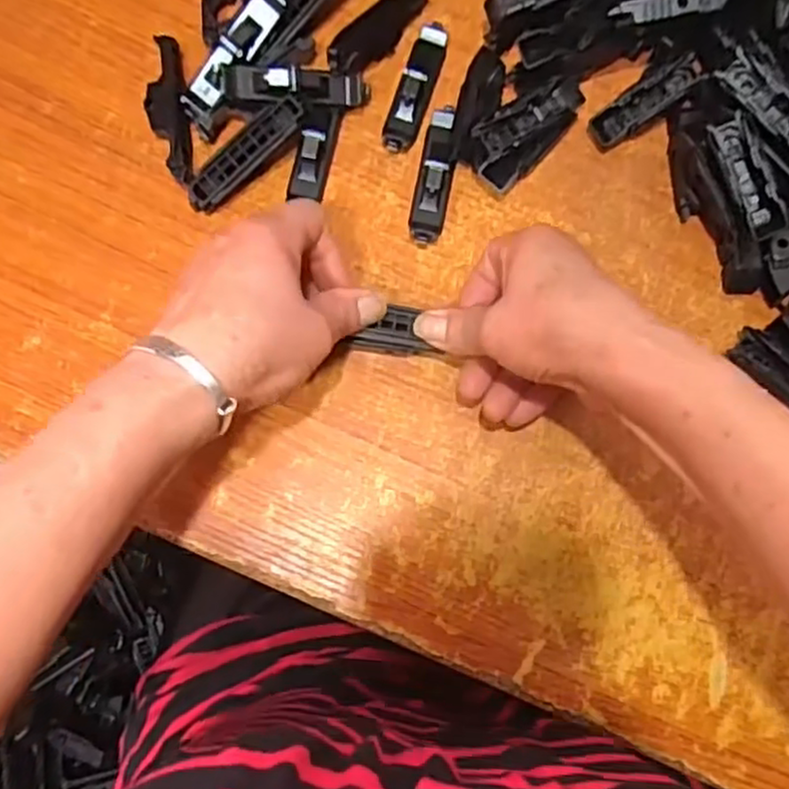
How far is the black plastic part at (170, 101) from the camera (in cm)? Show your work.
Endpoints: (162, 35), (180, 184)
True size ~ 8.2 cm
Size in the image = sqrt((180 - 162)**2 + (184 - 35)**2) = 150 px
Focal length ~ 710 px
Distance = focal length * true size / size in the image = 710 * 8.2 / 150 = 38.8 cm
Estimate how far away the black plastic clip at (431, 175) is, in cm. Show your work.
Endpoints: (447, 106), (422, 244)
True size ~ 7.8 cm
Size in the image = sqrt((447 - 422)**2 + (244 - 106)**2) = 140 px
Distance = focal length * true size / size in the image = 710 * 7.8 / 140 = 39.6 cm
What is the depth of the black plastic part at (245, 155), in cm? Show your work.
Endpoints: (190, 204), (302, 106)
True size ~ 7.9 cm
Size in the image = sqrt((302 - 190)**2 + (204 - 106)**2) = 149 px
Distance = focal length * true size / size in the image = 710 * 7.9 / 149 = 37.6 cm
